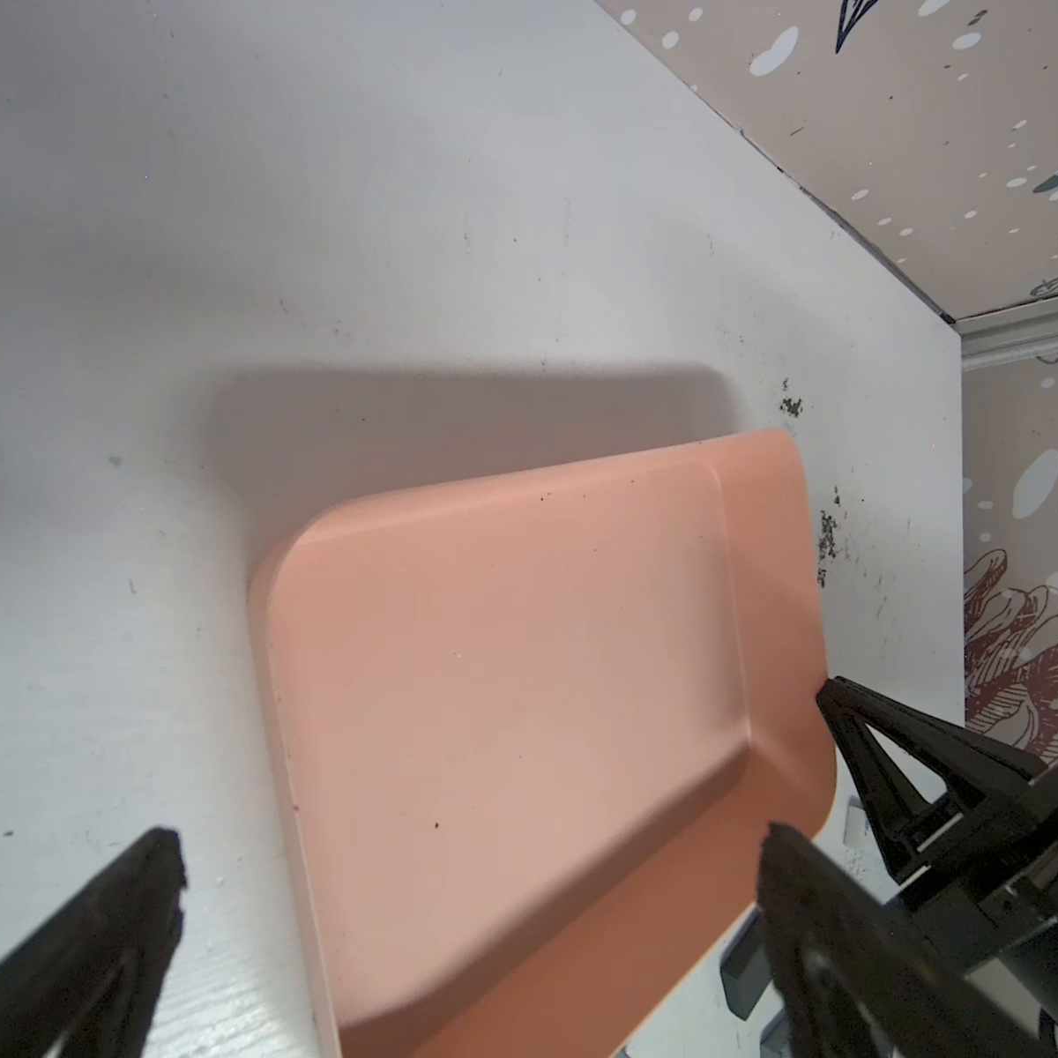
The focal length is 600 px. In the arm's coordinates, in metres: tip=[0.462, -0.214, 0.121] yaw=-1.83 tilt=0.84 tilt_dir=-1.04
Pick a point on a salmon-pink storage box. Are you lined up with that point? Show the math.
Salmon-pink storage box: pixel (543, 670)
Spot straight below the gripper: (253, 728)
Error right in the picture ≈ 0.113 m
Error up in the picture ≈ 0.005 m
Picture right, in the arm's axes = (cos(yaw), sin(yaw)) = (cos(-1.83), sin(-1.83)) = (-0.256, -0.967)
Picture up, in the arm's axes = (-sin(yaw), cos(yaw)) = (0.967, -0.256)
Move = error right · picture right + error up · picture up = 0.113 · (-0.256, -0.967) + 0.005 · (0.967, -0.256) = (-0.024, -0.111) m
Target = tip + move = (0.462, -0.214) + (-0.024, -0.111) = (0.438, -0.325) m
Distance to move = √((-0.024)² + (-0.111)²) = 0.114 m
Lined up (within 0.02 m)? 0.114 ≥ 0.02, so no
